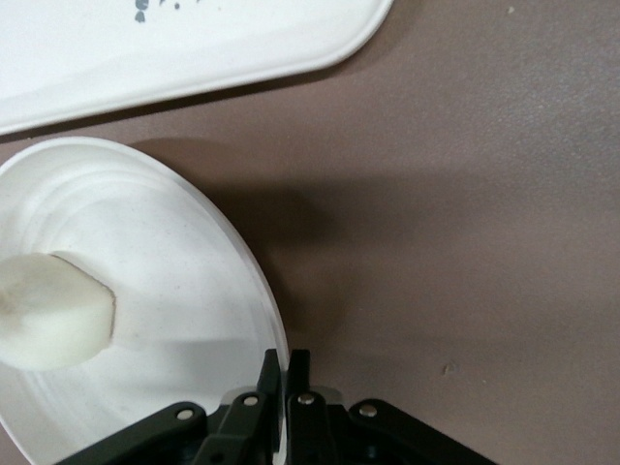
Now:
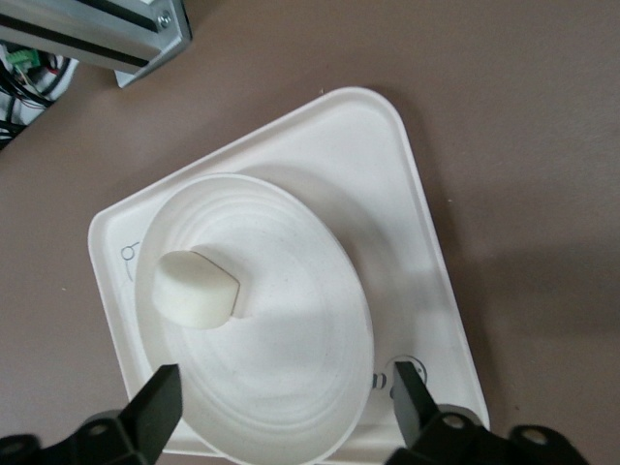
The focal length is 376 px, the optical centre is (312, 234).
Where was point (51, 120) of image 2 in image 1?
out of view
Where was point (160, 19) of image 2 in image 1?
out of view
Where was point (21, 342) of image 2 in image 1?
out of view
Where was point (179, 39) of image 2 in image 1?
out of view
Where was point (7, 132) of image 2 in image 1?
out of view
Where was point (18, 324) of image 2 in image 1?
out of view
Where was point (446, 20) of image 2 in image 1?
out of view
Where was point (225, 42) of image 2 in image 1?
out of view
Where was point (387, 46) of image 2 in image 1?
out of view
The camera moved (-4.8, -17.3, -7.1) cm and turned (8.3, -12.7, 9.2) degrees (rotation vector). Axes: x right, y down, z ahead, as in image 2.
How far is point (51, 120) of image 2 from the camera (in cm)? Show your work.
In image 1: out of view, so can't triangulate
Depth by eye ≈ 37.9 cm
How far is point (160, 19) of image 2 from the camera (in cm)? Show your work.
In image 1: out of view, so can't triangulate
Depth by eye ≈ 27.2 cm
